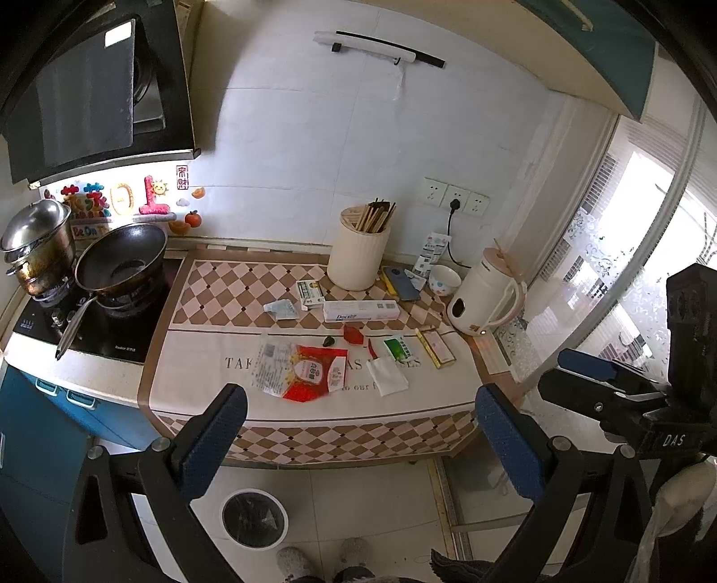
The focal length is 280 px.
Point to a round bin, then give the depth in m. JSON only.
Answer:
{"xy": [254, 518], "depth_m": 0.787}

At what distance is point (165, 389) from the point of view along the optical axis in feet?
1.525

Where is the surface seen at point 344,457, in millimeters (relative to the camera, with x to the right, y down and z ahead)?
(-40, 436, 693)

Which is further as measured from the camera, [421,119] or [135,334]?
[421,119]

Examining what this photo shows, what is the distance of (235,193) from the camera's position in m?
0.706

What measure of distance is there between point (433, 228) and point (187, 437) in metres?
0.934

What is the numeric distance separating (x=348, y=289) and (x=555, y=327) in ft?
2.185

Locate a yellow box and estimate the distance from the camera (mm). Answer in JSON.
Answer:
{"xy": [435, 348], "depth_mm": 719}

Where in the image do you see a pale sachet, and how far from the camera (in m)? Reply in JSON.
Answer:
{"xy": [281, 310], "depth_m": 0.710}

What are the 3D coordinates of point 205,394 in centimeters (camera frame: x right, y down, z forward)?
(-32.4, 19.1, 49.0)

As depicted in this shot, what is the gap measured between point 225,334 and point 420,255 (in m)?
0.654

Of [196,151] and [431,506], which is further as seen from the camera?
[431,506]

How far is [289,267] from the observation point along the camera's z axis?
2.754ft

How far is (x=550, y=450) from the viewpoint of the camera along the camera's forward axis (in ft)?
0.198

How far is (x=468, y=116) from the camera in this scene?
60.8 centimetres

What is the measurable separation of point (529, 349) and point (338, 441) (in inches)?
26.64

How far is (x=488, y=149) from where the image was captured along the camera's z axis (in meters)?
0.687

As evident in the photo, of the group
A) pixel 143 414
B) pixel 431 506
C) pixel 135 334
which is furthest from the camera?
pixel 431 506

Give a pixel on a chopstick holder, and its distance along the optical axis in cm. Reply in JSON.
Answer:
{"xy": [359, 256], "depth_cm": 74.3}

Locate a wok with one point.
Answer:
(121,263)

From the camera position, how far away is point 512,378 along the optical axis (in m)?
0.708

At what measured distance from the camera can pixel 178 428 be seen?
1.614 feet

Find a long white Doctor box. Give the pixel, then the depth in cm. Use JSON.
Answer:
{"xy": [361, 311], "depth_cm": 73.8}
